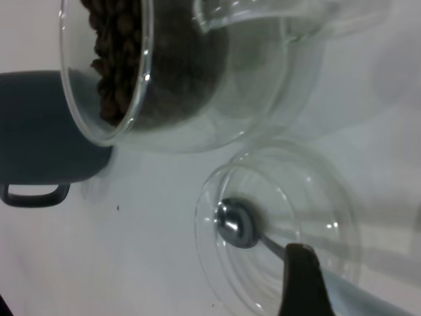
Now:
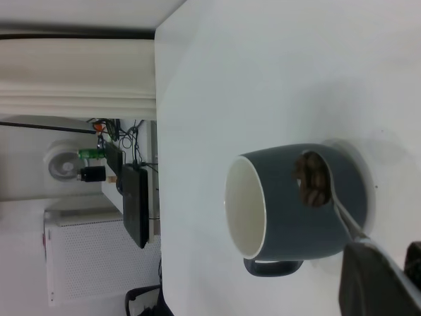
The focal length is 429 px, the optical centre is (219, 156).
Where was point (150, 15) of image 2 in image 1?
out of view
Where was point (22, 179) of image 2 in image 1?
out of view
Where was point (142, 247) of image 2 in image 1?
out of view
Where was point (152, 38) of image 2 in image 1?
out of view
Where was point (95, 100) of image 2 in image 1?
out of view
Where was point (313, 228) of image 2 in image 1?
[47, 146]
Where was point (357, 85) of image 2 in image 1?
hidden
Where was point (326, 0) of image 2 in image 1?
out of view
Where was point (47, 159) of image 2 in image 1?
out of view
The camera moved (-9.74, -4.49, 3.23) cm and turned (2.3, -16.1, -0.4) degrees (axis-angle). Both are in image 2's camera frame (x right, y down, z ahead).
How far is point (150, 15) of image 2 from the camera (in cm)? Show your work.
Match in image 1: out of view, so can't triangulate
Depth ≈ 81.2 cm
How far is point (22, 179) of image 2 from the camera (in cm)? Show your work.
Match in image 1: out of view, so can't triangulate
Depth ≈ 277.7 cm
